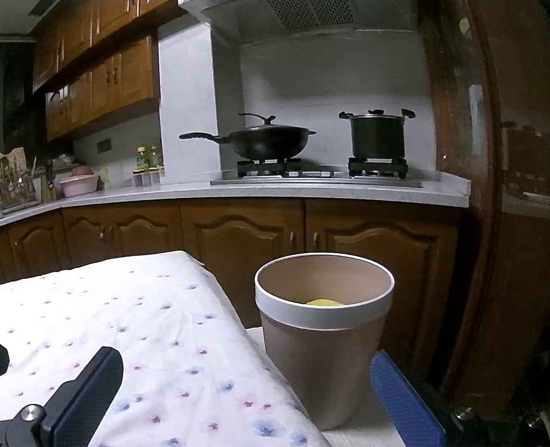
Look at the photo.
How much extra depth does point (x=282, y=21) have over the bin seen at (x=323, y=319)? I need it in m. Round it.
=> 0.81 meters.
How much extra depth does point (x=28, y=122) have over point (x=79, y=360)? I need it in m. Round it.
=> 1.34 meters.
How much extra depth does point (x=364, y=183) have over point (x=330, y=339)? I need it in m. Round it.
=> 0.50 meters.
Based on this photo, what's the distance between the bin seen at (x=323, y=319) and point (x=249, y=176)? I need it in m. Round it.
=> 0.90 meters.
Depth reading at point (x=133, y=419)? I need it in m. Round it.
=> 0.18 meters.
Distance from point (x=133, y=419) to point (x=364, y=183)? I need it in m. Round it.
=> 0.81 meters.
